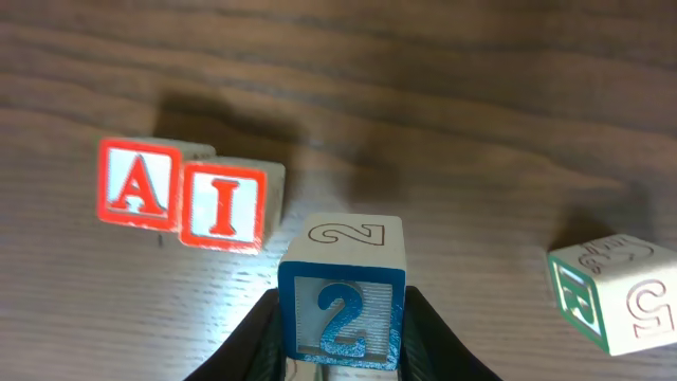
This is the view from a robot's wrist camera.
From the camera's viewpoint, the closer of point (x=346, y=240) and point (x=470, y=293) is point (x=346, y=240).
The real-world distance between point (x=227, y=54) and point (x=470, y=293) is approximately 0.145m.
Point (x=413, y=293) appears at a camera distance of 0.085m.
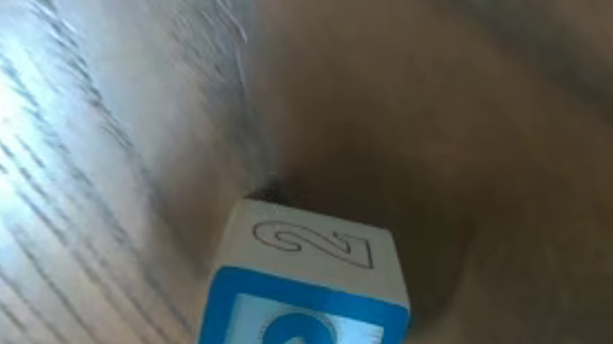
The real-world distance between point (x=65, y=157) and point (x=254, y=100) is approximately 0.037m.
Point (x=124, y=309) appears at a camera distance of 0.139m.
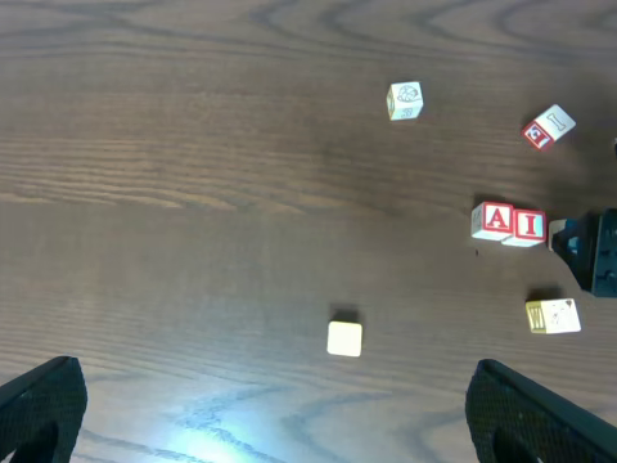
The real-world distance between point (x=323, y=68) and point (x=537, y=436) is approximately 0.483m.
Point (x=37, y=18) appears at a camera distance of 0.518m.
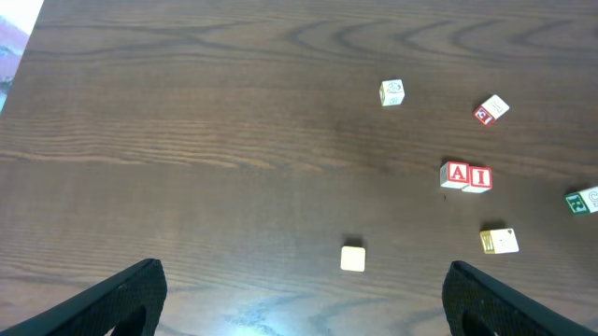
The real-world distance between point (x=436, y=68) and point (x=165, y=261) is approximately 0.533m.
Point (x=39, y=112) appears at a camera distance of 0.544m.
